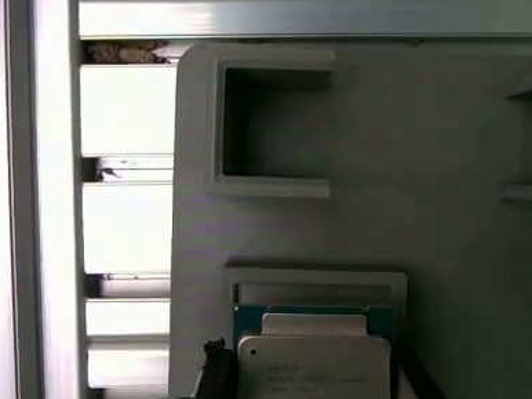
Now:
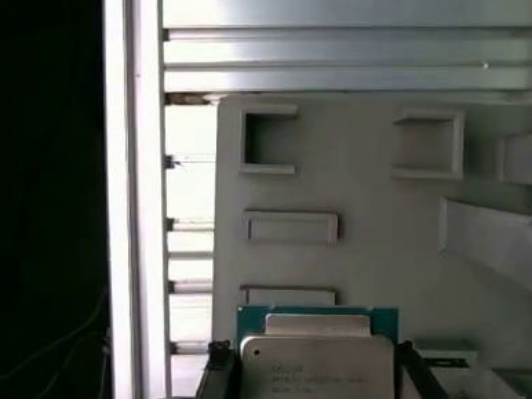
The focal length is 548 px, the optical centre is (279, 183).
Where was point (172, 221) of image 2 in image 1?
[100, 278]
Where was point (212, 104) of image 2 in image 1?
[169, 63]
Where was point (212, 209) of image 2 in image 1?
[168, 249]
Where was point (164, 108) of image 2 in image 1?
[80, 68]
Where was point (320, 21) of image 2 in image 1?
out of view
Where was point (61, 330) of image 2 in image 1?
hidden
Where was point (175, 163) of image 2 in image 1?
[104, 171]
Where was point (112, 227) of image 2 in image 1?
out of view
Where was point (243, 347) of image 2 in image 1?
on the gripper
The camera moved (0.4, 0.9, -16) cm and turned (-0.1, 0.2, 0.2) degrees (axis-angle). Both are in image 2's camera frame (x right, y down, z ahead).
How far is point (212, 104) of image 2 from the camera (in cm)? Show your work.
Same point in image 1: (169, 63)
Lens distortion: small
With the camera's turn undone = (169, 63) rotated by (0.1, -0.2, -0.2) degrees = (167, 62)
Disparity in x = 167 - 212 = -45 px
Pixels from centre = 167 - 279 = -112 px
Depth = (focal length * move right - pixels from centre * move ahead) / disparity = (548 * 0.4 - (-112) * (-16)) / (-45) = (219.2 - 1792) / (-45) = -1572.8 / (-45) = 35.0 cm
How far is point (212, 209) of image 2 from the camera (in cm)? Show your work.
Same point in image 1: (168, 249)
Lens distortion: small
With the camera's turn undone = (168, 249) rotated by (0.1, -0.2, -0.2) degrees = (166, 248)
Disparity in x = 166 - 212 = -46 px
Pixels from centre = 166 - 279 = -113 px
Depth = (focal length * move right - pixels from centre * move ahead) / disparity = (548 * 0.4 - (-113) * (-16)) / (-46) = (219.2 - 1808) / (-46) = -1588.8 / (-46) = 34.5 cm
